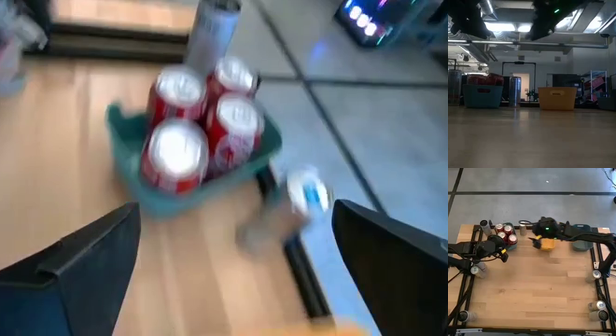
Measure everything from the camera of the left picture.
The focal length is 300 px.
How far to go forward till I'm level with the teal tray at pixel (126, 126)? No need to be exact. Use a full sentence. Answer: Ignoring sideways offset, the teal tray at pixel (126, 126) is ahead of the fingertips along the gripper's axis by 267 mm.
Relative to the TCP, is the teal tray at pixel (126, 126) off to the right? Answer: No
